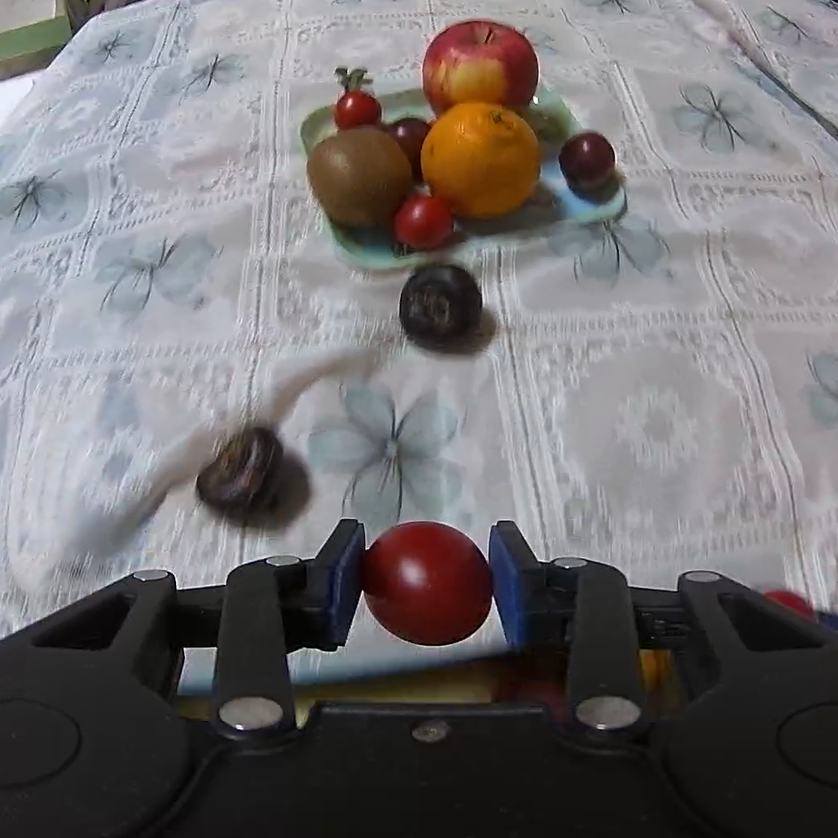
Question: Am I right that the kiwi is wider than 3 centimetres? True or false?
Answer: true

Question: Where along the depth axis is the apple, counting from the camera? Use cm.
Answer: 32.9

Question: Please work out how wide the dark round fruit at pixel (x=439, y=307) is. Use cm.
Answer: 4.2

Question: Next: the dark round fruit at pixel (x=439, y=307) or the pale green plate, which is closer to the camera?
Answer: dark round fruit

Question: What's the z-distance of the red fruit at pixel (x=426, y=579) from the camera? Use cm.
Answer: 13.3

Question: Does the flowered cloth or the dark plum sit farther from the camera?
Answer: dark plum

